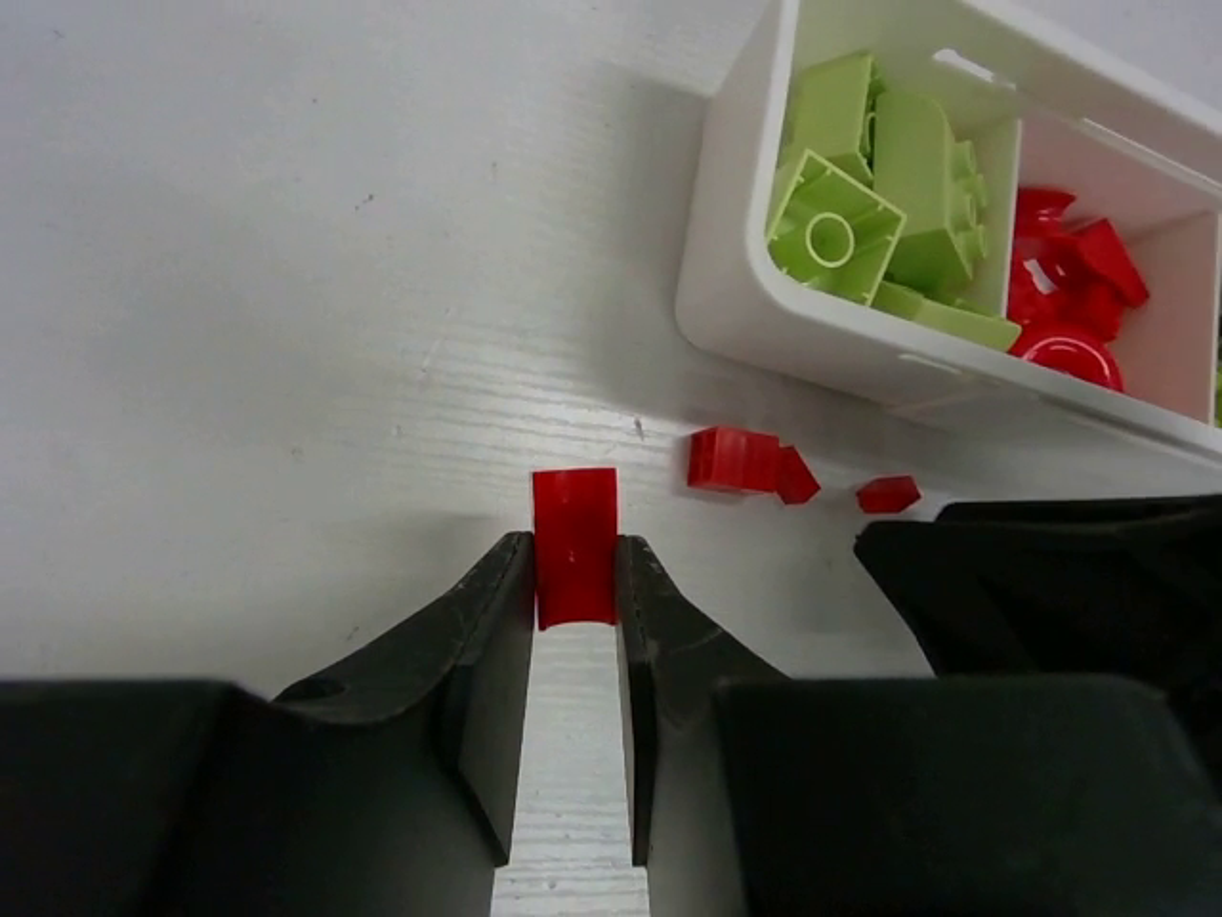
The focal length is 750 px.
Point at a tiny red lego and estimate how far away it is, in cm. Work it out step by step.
Location: (795, 482)
Endpoints: (779, 460), (807, 502)
Size in the image = sqrt((807 - 779)^2 + (502 - 460)^2) = 50 px
Actual size: about 1.5 cm
Depth = focal length * actual size / size in the image = 750 * 1.5 / 50 = 22.5 cm
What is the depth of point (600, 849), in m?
0.20
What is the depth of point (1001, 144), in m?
0.21
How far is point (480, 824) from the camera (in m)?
0.08
